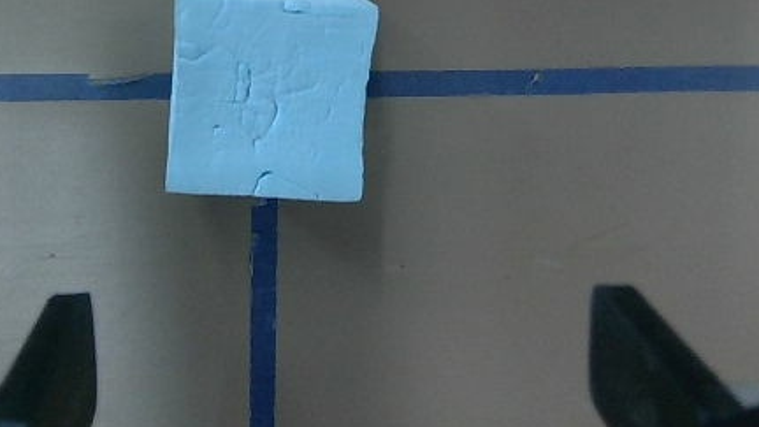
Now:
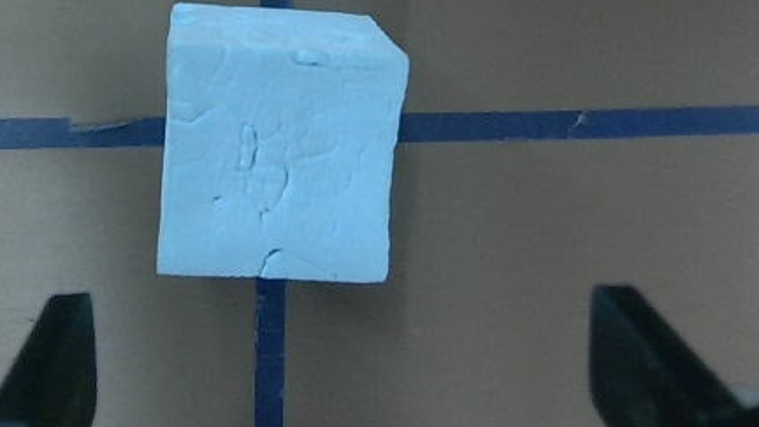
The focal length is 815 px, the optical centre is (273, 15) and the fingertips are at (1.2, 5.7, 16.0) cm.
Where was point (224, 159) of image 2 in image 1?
[222, 92]
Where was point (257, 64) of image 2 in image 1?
[251, 11]
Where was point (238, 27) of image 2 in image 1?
out of view
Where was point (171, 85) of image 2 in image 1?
[178, 28]
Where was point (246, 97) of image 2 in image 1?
[242, 39]
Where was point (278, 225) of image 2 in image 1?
[268, 151]
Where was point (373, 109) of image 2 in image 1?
[348, 51]
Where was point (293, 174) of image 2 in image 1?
[281, 107]
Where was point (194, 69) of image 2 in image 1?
[197, 15]
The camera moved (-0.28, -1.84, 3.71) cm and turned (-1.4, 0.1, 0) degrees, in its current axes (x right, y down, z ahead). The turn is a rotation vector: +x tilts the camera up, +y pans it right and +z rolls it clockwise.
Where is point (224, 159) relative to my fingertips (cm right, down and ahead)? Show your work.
In image 1: (222, 92)
Lens distortion: small
With the camera's turn undone = (222, 92) rotated by (1.4, -0.1, 0) degrees = (221, 72)
Parallax in y = 72 − 159 = -87 px
Pixels from centre = 72 − 15 = 57 px
Depth = (focal length × move down − pixels from centre × move ahead) / parallax = (815 × (-1.84) − 57 × 3.71) / (-87) = (-1499.6 − 211.47) / (-87) = -1711.07 / (-87) = 19.7 cm
Right of the camera = (x − centre x) × depth / focal length = (224 − 273) × 19.7 / 815 = -1.2 cm
Down from the camera = (y − centre y) × depth / focal length = (159 − 15) × 19.7 / 815 = 3.5 cm
Offset = (right, down, depth) − fingertips = (-1.2, 3.5, 19.7) − (1.2, 5.7, 16.0) = (-2.4, -2.2, 3.7) cm
Between the fingers? no
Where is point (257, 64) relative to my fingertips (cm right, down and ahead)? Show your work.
In image 1: (251, 11)
Lens distortion: small
With the camera's turn undone = (251, 11) rotated by (1.4, -0.1, 0) degrees = (250, -9)
Parallax in y = -9 − 64 = -73 px
Pixels from centre = -9 − 15 = -24 px
Depth = (focal length × move down − pixels from centre × move ahead) / parallax = (815 × (-1.84) − (-24) × 3.71) / (-73) = (-1499.6 − (-89.04)) / (-73) = -1410.56 / (-73) = 19.3 cm
Right of the camera = (x − centre x) × depth / focal length = (257 − 273) × 19.3 / 815 = -0.4 cm
Down from the camera = (y − centre y) × depth / focal length = (64 − 15) × 19.3 / 815 = 1.2 cm
Offset = (right, down, depth) − fingertips = (-0.4, 1.2, 19.3) − (1.2, 5.7, 16.0) = (-1.6, -4.5, 3.3) cm
Between the fingers? no
